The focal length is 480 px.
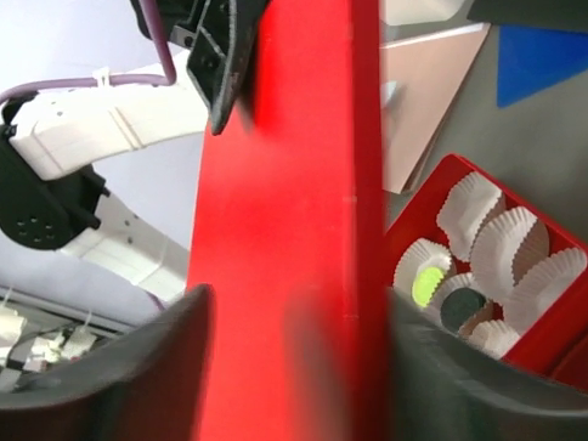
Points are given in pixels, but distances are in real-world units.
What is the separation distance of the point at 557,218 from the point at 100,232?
0.424 metres

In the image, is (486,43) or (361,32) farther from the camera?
(486,43)

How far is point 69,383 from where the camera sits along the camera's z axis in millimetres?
74

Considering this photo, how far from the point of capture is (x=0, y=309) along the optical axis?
2.712ft

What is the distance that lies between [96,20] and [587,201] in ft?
2.322

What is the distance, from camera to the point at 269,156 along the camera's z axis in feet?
0.577

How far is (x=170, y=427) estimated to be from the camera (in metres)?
0.097

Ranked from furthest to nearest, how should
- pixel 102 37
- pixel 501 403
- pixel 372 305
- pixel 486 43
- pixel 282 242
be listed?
pixel 102 37, pixel 486 43, pixel 282 242, pixel 372 305, pixel 501 403

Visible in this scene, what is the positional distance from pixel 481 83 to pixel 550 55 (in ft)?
0.286

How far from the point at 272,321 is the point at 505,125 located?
1.462 ft

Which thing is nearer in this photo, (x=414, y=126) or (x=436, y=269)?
(x=436, y=269)

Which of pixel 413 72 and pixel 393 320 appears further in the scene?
pixel 413 72

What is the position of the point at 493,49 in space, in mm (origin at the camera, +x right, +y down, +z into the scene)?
(239, -205, 563)

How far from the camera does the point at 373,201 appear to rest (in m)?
0.113

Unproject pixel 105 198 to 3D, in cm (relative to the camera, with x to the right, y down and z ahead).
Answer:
(-19.2, -2.2, 48.7)

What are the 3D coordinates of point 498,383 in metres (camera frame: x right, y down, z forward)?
(0.033, 0.026, 0.075)

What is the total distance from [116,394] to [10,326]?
92.3cm

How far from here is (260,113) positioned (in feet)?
0.645

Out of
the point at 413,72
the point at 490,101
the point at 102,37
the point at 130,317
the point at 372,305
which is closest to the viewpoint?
the point at 372,305

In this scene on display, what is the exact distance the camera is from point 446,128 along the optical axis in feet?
1.919

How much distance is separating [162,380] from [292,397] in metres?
0.047

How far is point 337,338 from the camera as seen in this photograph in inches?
4.30

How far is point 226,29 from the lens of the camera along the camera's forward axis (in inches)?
9.59
